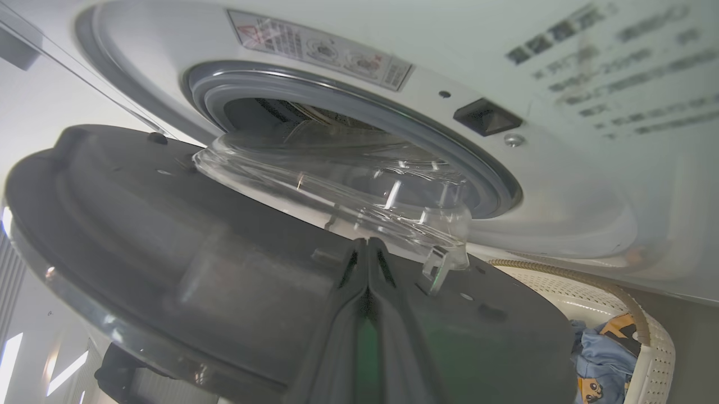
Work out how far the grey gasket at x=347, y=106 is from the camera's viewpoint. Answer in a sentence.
From the lens, the grey gasket at x=347, y=106 is about 6.0 inches away.
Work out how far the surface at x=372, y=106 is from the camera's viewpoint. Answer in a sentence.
From the lens, the surface at x=372, y=106 is about 5.8 inches away.
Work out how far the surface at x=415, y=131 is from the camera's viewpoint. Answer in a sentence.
From the lens, the surface at x=415, y=131 is about 6.0 inches away.
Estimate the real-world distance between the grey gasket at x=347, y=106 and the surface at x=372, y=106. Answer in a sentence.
The straight-line distance between the grey gasket at x=347, y=106 and the surface at x=372, y=106 is 0.6 inches.
